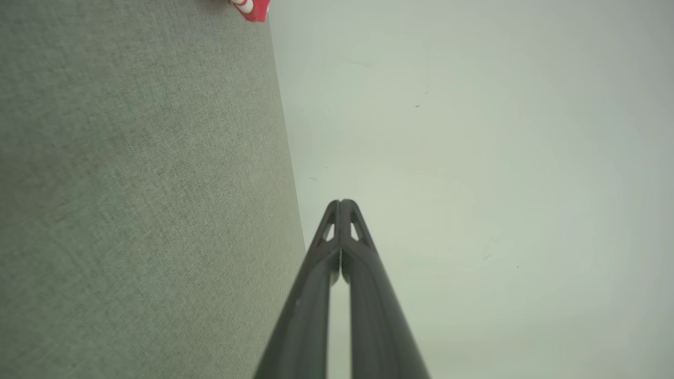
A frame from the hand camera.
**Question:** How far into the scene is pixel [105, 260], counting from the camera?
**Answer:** The depth is 13.8 centimetres.

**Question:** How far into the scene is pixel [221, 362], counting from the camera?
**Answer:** The depth is 25.2 centimetres.

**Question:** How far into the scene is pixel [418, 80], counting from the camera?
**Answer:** The depth is 53.4 centimetres.

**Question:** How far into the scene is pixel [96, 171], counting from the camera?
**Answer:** The depth is 13.2 centimetres.

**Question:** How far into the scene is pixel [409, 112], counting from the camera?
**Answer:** The depth is 56.7 centimetres.

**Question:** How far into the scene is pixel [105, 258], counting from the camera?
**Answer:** The depth is 13.8 centimetres.

